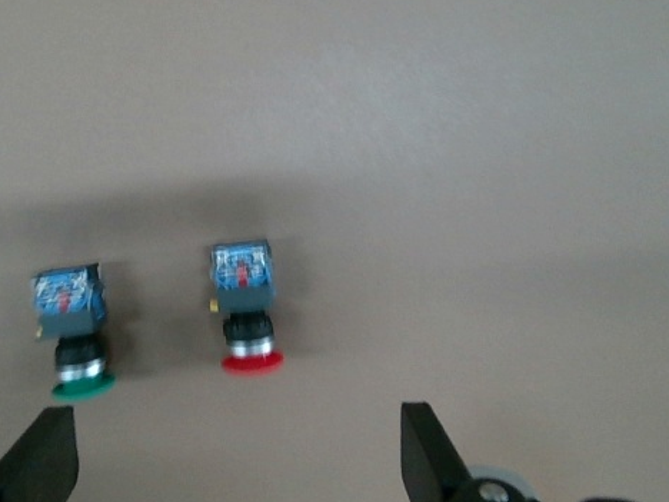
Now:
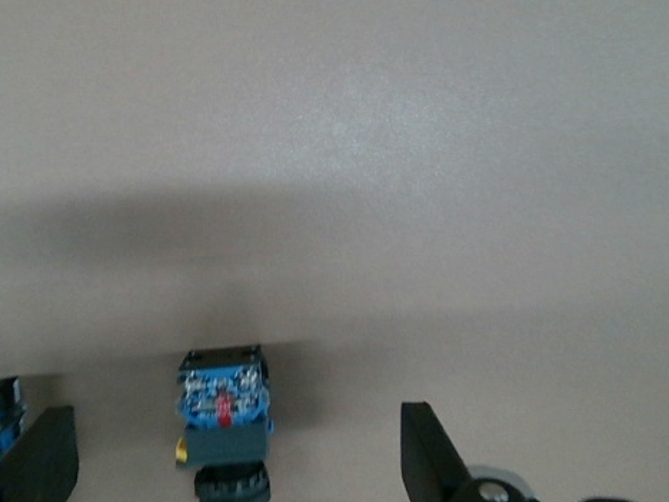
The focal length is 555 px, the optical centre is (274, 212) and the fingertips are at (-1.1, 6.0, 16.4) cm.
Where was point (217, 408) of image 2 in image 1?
[237, 274]
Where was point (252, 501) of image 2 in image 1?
[261, 338]
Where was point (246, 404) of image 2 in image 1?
[257, 272]
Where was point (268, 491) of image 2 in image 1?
[271, 333]
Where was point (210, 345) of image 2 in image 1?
[233, 239]
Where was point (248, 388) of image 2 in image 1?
[258, 261]
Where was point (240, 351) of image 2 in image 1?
[253, 241]
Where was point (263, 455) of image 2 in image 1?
[268, 306]
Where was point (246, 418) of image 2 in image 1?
[257, 282]
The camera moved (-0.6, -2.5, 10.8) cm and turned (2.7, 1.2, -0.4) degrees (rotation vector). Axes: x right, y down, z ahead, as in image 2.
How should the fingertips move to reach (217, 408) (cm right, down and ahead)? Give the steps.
Same point in image 1: (237, 274)
Lens distortion: small
With the camera's turn undone = (237, 274) rotated by (-2.7, -1.2, 0.4) degrees = (225, 300)
Parallax in y = 300 - 408 = -108 px
Pixels from centre = 300 - 212 = 88 px
Depth = (focal length * move down - pixels from centre * move ahead) / parallax = (555 * (-2.5) - 88 * 10.8) / (-108) = (-1387.5 - 950.4) / (-108) = -2337.9 / (-108) = 21.6 cm
Right of the camera = (x - centre x) * depth / focal length = (217 - 274) * 21.6 / 555 = -2.2 cm
Down from the camera = (y - centre y) * depth / focal length = (408 - 212) * 21.6 / 555 = 7.6 cm
Offset = (right, down, depth) - fingertips = (-2.2, 7.6, 21.6) - (-1.1, 6.0, 16.4) = (-1.1, 1.6, 5.2) cm
Is that point where the fingertips would close? no
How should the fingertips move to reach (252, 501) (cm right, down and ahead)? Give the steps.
Same point in image 1: (261, 338)
Lens distortion: small
With the camera's turn undone = (261, 338) rotated by (-2.7, -1.2, 0.4) degrees = (248, 366)
Parallax in y = 366 - 501 = -135 px
Pixels from centre = 366 - 212 = 154 px
Depth = (focal length * move down - pixels from centre * move ahead) / parallax = (555 * (-2.5) - 154 * 10.8) / (-135) = (-1387.5 - 1663.2) / (-135) = -3050.7 / (-135) = 22.6 cm
Right of the camera = (x - centre x) * depth / focal length = (252 - 274) * 22.6 / 555 = -0.9 cm
Down from the camera = (y - centre y) * depth / focal length = (501 - 212) * 22.6 / 555 = 11.8 cm
Offset = (right, down, depth) - fingertips = (-0.9, 11.8, 22.6) - (-1.1, 6.0, 16.4) = (0.2, 5.8, 6.2) cm
Is that point where the fingertips would close? no
